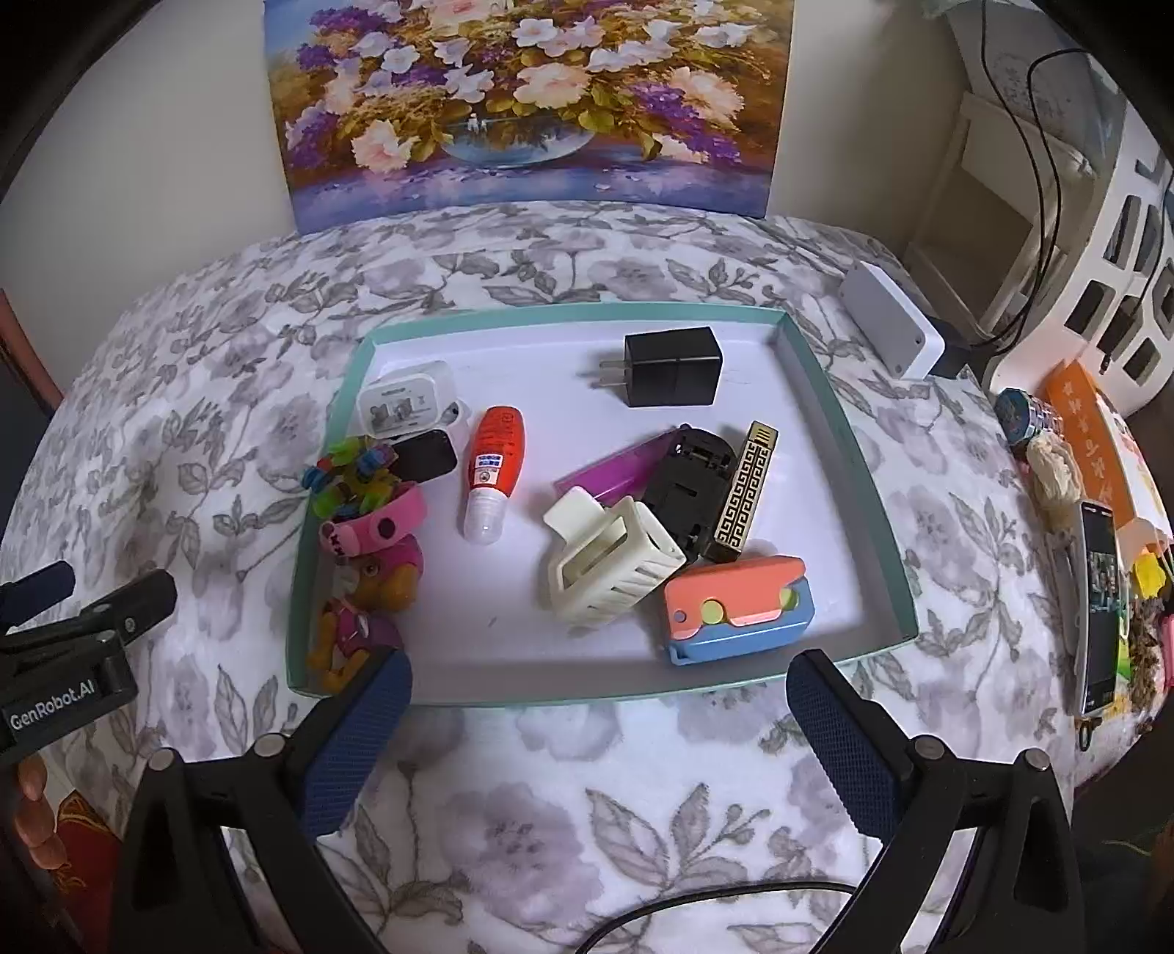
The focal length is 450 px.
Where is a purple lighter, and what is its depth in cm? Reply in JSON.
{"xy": [613, 470], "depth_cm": 22.6}
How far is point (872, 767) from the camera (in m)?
0.06
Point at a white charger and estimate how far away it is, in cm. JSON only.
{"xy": [408, 401], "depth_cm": 19.1}
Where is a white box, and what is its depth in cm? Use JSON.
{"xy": [888, 320], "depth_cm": 28.2}
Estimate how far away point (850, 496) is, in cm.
22.5
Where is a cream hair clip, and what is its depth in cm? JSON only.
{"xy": [610, 562], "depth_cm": 17.0}
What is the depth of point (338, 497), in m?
0.17
